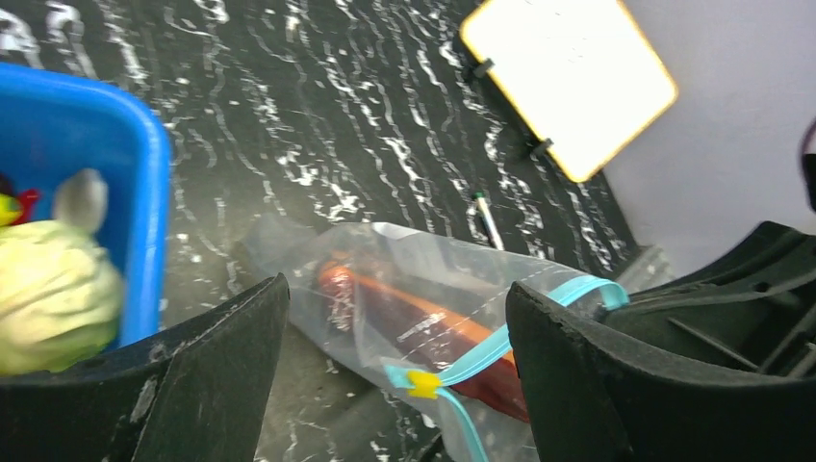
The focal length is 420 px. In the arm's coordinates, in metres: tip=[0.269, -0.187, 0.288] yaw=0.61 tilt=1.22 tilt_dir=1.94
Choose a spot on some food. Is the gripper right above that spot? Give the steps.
Food: at (61, 288)
Going straight down, the gripper lands at: (238, 326)
Offset right in the picture ~ -0.119 m
Offset up in the picture ~ 0.013 m
Picture right, in the arm's axes = (cos(yaw), sin(yaw)) = (cos(0.61), sin(0.61)) = (0.820, 0.573)
Picture up, in the arm's axes = (-sin(yaw), cos(yaw)) = (-0.573, 0.820)
Move = offset right * picture right + offset up * picture up = -0.119 * (0.820, 0.573) + 0.013 * (-0.573, 0.820) = (-0.105, -0.058) m
Goal = tip + move = (0.269, -0.187) + (-0.105, -0.058) = (0.164, -0.245) m
Distance to move = sqrt((-0.105)**2 + (-0.058)**2) = 0.120 m
Lined up (within 0.02 m)? 0.120 >= 0.02, so no
